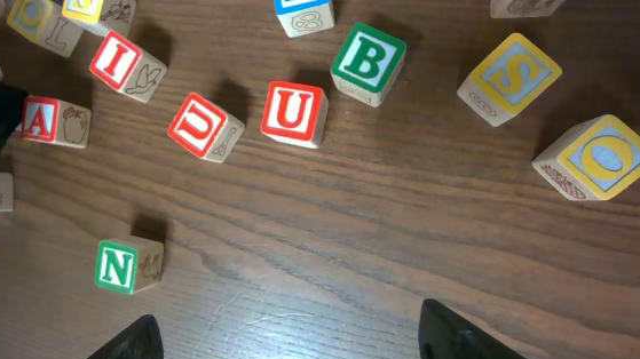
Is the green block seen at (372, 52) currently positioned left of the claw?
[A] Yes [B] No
[B]
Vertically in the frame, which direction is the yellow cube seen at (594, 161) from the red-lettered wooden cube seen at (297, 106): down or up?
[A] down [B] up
[A]
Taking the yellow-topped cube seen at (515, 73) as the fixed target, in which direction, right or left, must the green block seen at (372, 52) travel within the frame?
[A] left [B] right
[B]
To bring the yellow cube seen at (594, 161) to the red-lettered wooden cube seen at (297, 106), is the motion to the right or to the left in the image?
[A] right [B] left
[B]
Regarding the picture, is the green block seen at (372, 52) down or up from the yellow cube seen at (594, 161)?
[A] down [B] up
[B]
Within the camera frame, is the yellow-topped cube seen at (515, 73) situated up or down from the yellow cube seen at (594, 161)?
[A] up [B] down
[A]
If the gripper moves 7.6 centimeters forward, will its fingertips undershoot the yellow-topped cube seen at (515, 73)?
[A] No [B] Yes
[B]
